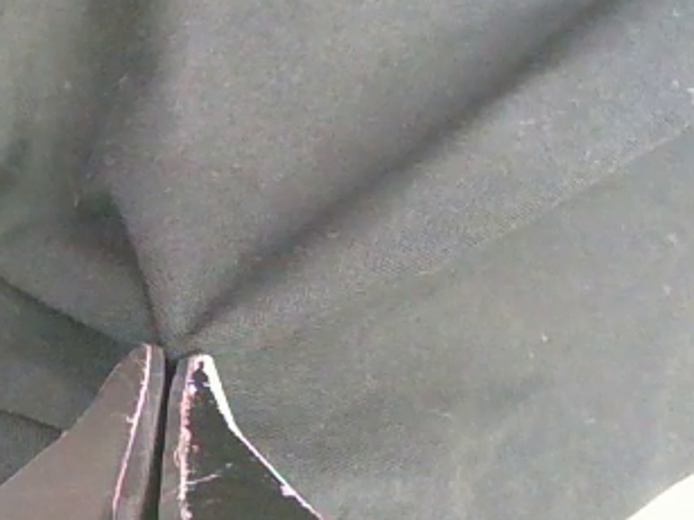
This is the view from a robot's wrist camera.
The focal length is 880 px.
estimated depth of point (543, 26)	21.1 cm
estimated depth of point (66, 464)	9.1 cm
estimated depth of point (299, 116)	18.7 cm
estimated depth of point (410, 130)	19.8 cm
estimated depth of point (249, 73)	18.2 cm
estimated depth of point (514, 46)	20.8 cm
